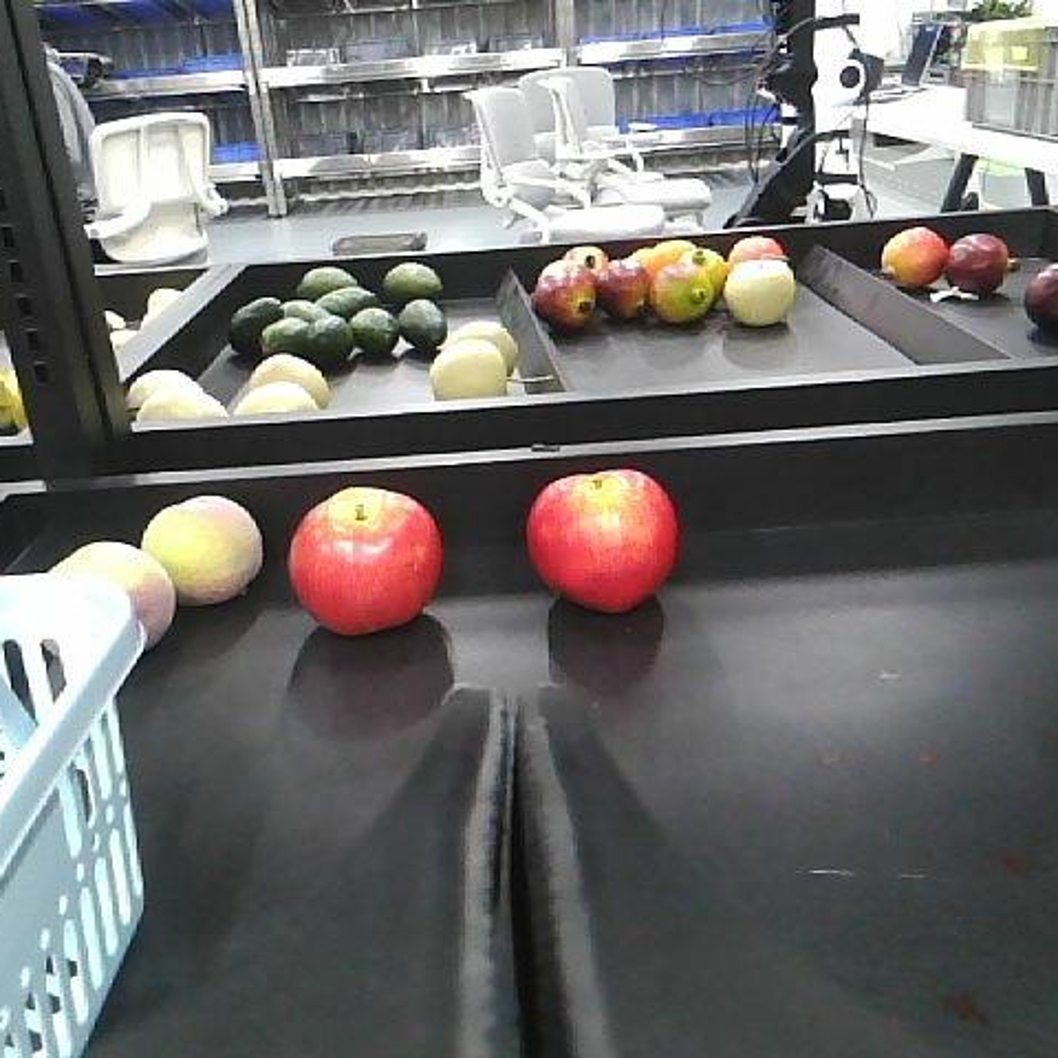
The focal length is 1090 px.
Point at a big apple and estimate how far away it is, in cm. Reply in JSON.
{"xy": [364, 552], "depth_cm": 67.1}
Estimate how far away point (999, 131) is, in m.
2.36
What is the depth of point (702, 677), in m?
0.64
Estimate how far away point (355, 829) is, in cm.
53.5
